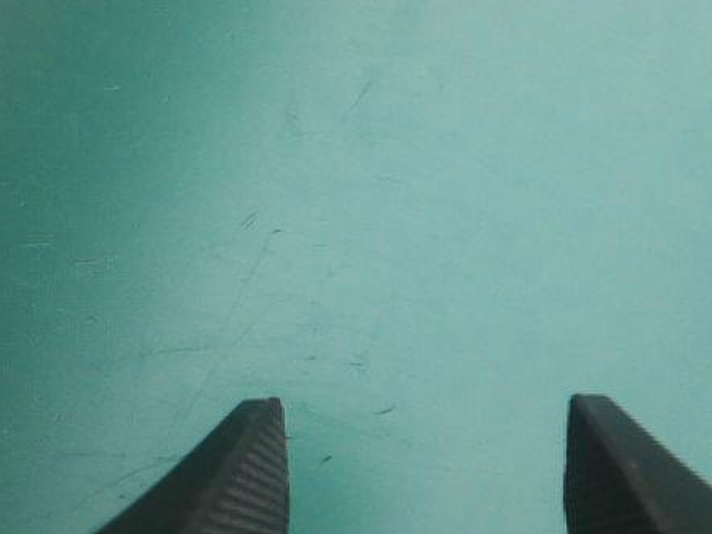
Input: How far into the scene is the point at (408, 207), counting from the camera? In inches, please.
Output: 14.4 in
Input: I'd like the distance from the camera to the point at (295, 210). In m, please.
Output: 0.359 m
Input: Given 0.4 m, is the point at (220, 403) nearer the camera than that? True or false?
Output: true
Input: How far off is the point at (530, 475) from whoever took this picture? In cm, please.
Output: 34.5 cm
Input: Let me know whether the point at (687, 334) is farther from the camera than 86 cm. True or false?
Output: false
